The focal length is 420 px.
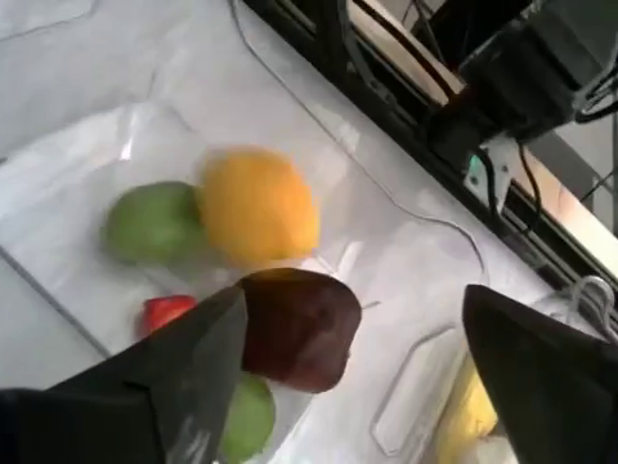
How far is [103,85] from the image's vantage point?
0.968 ft

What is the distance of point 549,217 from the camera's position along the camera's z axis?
1.564ft

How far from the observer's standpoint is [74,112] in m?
0.276

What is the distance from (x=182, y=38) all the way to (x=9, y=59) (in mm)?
129

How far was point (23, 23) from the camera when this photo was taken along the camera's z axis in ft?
0.936

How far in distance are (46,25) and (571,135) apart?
351.4 cm

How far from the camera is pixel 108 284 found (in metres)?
0.243

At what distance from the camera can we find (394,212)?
387mm

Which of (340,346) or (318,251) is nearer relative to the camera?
(340,346)

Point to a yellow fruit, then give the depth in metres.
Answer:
(260, 206), 0.253 metres

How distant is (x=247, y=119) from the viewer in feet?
1.140

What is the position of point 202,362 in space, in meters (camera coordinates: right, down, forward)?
(-0.019, 0.024, 0.075)

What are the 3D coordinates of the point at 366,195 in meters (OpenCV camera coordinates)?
(0.052, -0.033, 0.379)

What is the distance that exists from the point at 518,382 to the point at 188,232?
0.208 metres

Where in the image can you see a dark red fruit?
(301, 329)

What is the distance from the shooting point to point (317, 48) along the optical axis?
403 millimetres

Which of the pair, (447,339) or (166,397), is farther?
(447,339)

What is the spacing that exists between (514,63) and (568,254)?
10.13 inches

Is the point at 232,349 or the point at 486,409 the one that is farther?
the point at 486,409
